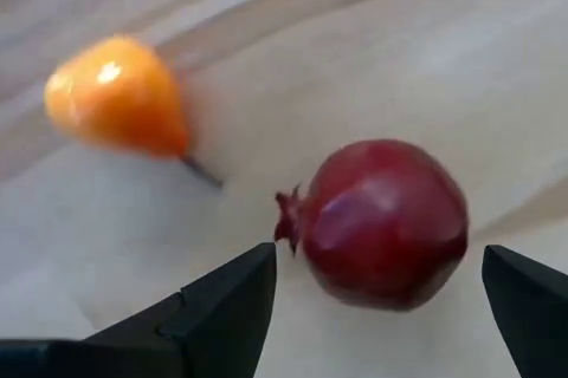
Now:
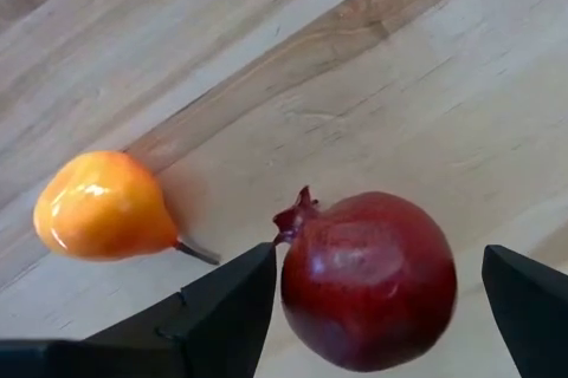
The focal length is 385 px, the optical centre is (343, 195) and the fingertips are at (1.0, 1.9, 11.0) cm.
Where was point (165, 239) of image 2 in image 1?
[173, 142]
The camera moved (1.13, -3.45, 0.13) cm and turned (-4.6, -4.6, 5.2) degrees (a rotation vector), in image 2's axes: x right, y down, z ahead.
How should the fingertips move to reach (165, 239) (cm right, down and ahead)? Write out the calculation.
Same point in image 1: (173, 142)
Lens distortion: small
Without the rotation = (173, 142) rotated by (4.6, 4.6, -5.2) degrees = (202, 126)
Shift in y = 126 - 239 = -113 px
Pixels from centre = 126 - 195 = -69 px
Depth = (focal length * move down - pixels from centre * move ahead) / shift = (385 * (-3.45) - (-69) * 0.13) / (-113) = (-1328.25 - (-8.97)) / (-113) = -1319.28 / (-113) = 11.7 cm
Right of the camera = (x - centre x) * depth / focal length = (165 - 343) * 11.7 / 385 = -5.4 cm
Down from the camera = (y - centre y) * depth / focal length = (239 - 195) * 11.7 / 385 = 1.3 cm
Offset = (right, down, depth) - fingertips = (-5.4, 1.3, 11.7) - (1.0, 1.9, 11.0) = (-6.4, -0.6, 0.7) cm
If I closed now, would that point be between the fingertips? no
